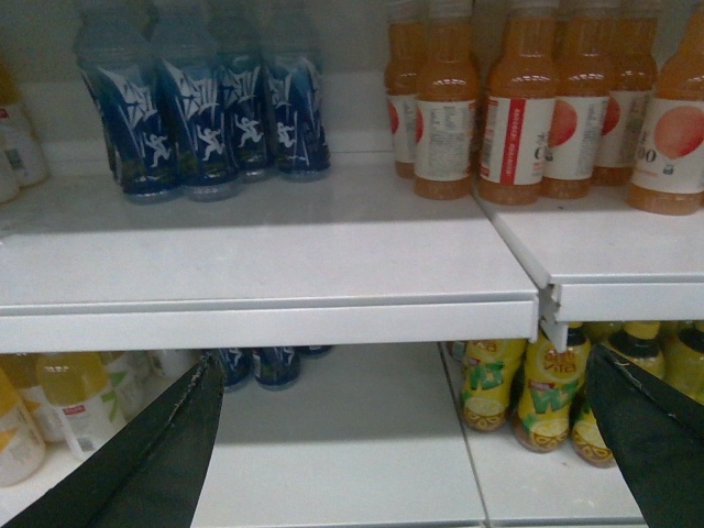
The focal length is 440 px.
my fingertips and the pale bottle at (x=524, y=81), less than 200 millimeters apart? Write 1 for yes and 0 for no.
0

